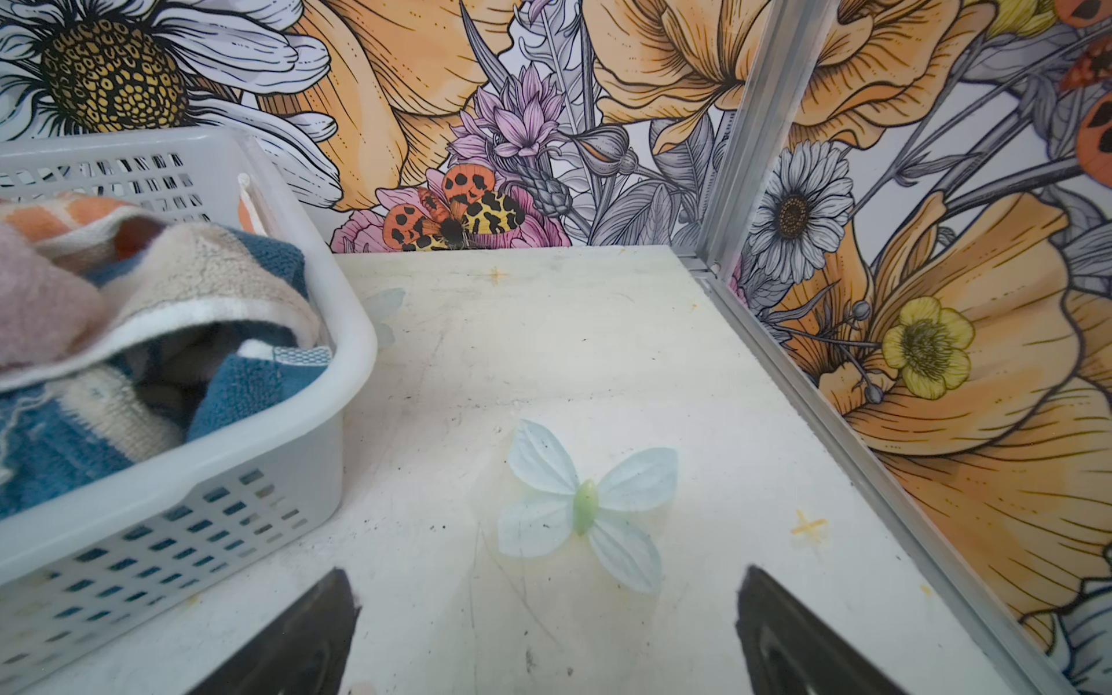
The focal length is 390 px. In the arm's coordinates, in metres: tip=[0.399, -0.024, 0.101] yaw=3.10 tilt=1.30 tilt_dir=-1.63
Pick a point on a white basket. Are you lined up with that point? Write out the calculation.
White basket: at (102, 582)
Where the gripper would land if lowered vertically: (532, 684)
Error right in the picture ≈ -0.146 m
Error up in the picture ≈ 0.017 m
Picture right, in the arm's axes = (cos(yaw), sin(yaw)) = (cos(3.10), sin(3.10)) = (-0.999, 0.042)
Picture up, in the arm's axes = (-sin(yaw), cos(yaw)) = (-0.042, -0.999)
Move = error right * picture right + error up * picture up = -0.146 * (-0.999, 0.042) + 0.017 * (-0.042, -0.999) = (0.145, -0.023) m
New position = tip + move = (0.399, -0.024) + (0.145, -0.023) = (0.544, -0.047) m
Length of the move = sqrt(0.145^2 + (-0.023)^2) = 0.147 m
Lined up (within 0.02 m)? 0.147 >= 0.02, so no
